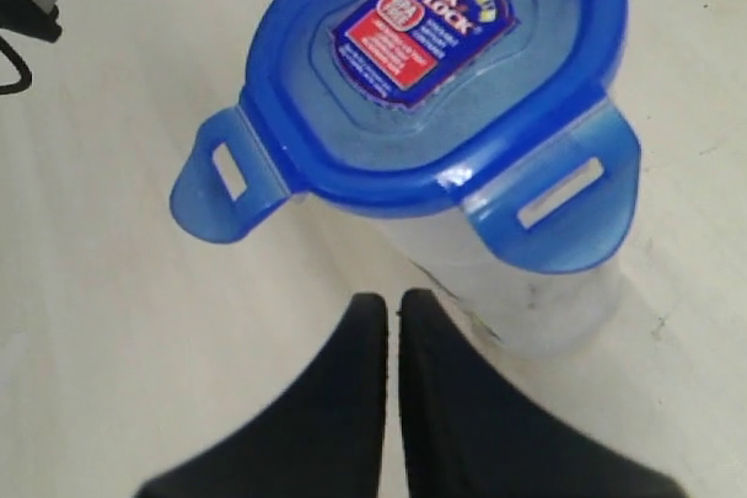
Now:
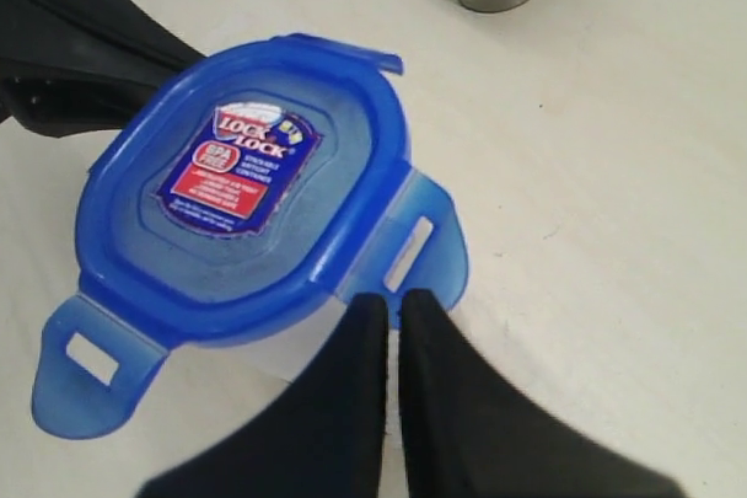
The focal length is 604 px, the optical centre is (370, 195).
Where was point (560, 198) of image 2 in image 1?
[725, 111]
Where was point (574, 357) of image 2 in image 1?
[728, 284]
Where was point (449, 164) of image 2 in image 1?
hidden
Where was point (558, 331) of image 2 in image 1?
[711, 255]
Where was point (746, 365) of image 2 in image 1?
out of view
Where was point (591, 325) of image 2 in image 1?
out of view
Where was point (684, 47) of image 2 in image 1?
out of view
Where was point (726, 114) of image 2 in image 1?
out of view
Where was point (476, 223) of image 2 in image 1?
hidden
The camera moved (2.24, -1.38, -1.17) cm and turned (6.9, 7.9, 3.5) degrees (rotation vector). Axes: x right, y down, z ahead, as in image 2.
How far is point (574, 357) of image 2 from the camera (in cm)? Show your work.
Match in image 1: (728, 284)
Lens distortion: small
With the camera's turn undone = (728, 284) rotated by (-6.9, -7.9, -3.5) degrees = (636, 332)
Shift in x = 636 - 574 = 62 px
Pixels from centre = 636 - 370 = 266 px
Depth = (focal length * move right - pixels from centre * move ahead) / shift = (604 * 2.24 - 266 * (-1.17)) / 62 = (1352.96 - (-311.22)) / 62 = 1664.18 / 62 = 26.8 cm
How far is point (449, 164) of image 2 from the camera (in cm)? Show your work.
Match in image 1: hidden, so can't triangulate
Estimated depth ≈ 35.0 cm
